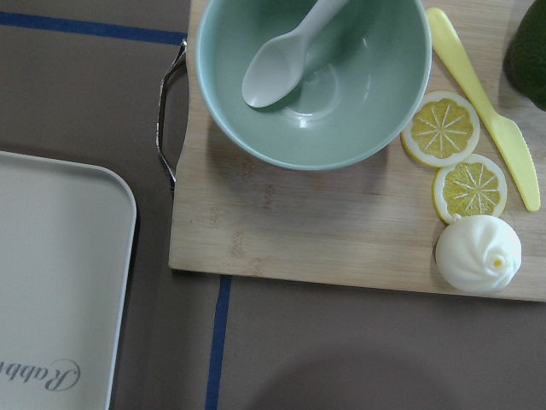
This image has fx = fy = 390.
Find the distance between pixel <499, 67> and the camera. Report lengths in metres. Return JSON.
=> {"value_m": 0.306}
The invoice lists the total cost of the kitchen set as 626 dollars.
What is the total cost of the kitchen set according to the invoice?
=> The total cost of the kitchen set is 626 dollars.
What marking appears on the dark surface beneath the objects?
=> Blue stripes
Next, the distance between pixel <224, 304> and the green bowl at <311, 77>. Report lengths in metres. Return JSON.
=> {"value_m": 0.185}
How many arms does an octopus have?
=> Eight arms
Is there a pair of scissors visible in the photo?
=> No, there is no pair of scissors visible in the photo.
depth of the green bowl at <311, 77>
Report lengths in metres. Return JSON.
=> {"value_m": 0.282}
What depth would a depth sensor at the camera report for the wooden board at <341, 231> in metres? Return JSON.
=> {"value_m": 0.306}
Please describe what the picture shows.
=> The picture shows a wooden board holding a pale green bowl with a white spoon, two lemon slices, a yellow knife and a white bun-like item, with a white tray to the left on a dark surface marked with blue lines.
